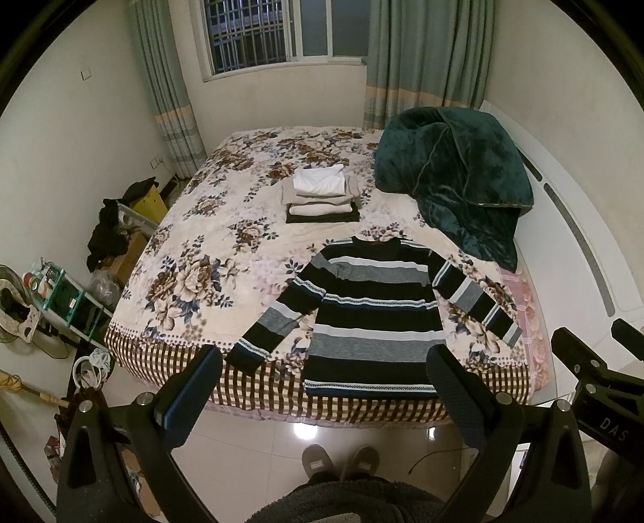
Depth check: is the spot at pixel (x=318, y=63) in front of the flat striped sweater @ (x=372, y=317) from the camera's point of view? no
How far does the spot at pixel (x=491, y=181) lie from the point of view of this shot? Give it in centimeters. I'd estimate 85.8cm.
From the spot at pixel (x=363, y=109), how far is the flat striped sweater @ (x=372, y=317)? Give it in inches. I get 62.5in.
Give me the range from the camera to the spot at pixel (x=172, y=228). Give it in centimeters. It's about 102.4cm away.
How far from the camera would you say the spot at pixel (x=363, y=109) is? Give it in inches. Somewhere near 60.9in.
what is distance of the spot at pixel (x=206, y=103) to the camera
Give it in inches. It's about 60.2in away.
